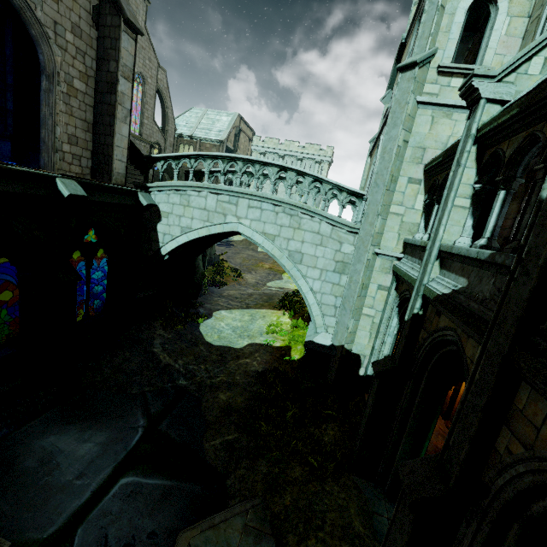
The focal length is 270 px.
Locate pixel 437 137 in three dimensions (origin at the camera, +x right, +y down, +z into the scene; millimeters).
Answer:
(5101, -4248, 8523)

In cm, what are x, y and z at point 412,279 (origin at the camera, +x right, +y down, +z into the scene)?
(357, 14, 703)

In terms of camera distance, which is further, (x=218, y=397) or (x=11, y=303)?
(x=11, y=303)

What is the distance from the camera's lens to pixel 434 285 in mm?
5809

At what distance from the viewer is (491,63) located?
793 cm

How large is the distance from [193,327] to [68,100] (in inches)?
408

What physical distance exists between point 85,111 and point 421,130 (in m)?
12.4

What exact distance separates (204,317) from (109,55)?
12.0m

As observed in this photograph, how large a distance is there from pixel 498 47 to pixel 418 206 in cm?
474

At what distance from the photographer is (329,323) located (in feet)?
34.5

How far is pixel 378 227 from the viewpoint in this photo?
29.9 ft

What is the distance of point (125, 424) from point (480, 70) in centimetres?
1185

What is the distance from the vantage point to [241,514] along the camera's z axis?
5.84m

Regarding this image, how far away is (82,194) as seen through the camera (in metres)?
7.86

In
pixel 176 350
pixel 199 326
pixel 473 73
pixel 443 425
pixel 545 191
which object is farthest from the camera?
pixel 199 326

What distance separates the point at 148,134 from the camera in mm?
35406

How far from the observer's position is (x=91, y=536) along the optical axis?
5.25 meters

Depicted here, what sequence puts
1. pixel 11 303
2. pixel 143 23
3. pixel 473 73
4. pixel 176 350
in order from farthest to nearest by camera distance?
1. pixel 143 23
2. pixel 11 303
3. pixel 176 350
4. pixel 473 73

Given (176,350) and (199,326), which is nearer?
(176,350)

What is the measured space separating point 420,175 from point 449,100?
2182mm

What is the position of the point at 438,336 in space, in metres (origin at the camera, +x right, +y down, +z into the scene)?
(3.34, 1.27, 5.53)

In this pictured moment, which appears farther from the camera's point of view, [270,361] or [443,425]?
[270,361]

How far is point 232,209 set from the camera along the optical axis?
34.9 ft
